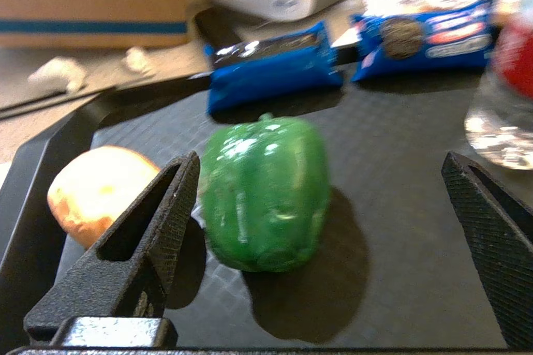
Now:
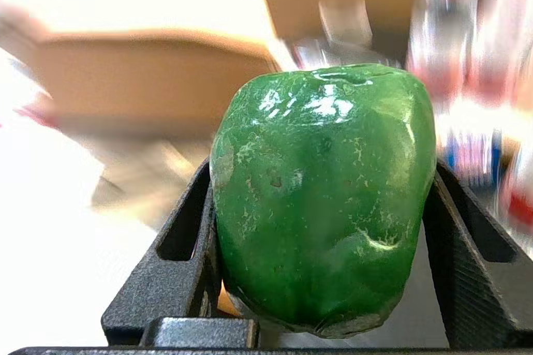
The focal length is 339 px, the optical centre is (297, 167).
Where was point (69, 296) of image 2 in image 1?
out of view
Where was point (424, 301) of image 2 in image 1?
[384, 228]
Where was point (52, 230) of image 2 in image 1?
out of view
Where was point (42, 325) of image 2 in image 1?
out of view
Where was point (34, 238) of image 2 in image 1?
out of view
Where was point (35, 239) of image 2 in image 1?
out of view
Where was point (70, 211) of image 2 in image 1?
out of view
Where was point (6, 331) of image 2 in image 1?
out of view
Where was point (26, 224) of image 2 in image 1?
out of view
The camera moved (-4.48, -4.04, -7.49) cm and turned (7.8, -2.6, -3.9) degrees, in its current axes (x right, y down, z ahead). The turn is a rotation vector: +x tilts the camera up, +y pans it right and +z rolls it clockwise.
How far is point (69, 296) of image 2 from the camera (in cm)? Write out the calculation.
In image 1: out of view, so can't triangulate
Depth ≈ 34.8 cm
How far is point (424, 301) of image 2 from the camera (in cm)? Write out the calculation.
In image 1: (384, 228)
Lens distortion: small
Corrected for the turn = (384, 228) rotated by (-7.8, 2.6, 3.9) degrees = (398, 285)
Disparity in x = 398 − 424 = -26 px
Pixels from centre = 398 − 297 = 101 px
Depth = (focal length × move right − pixels from centre × move ahead) / disparity = (339 × (-4.48) − 101 × (-7.49)) / (-26) = (-1518.72 − (-756.49)) / (-26) = -762.23 / (-26) = 29.3 cm
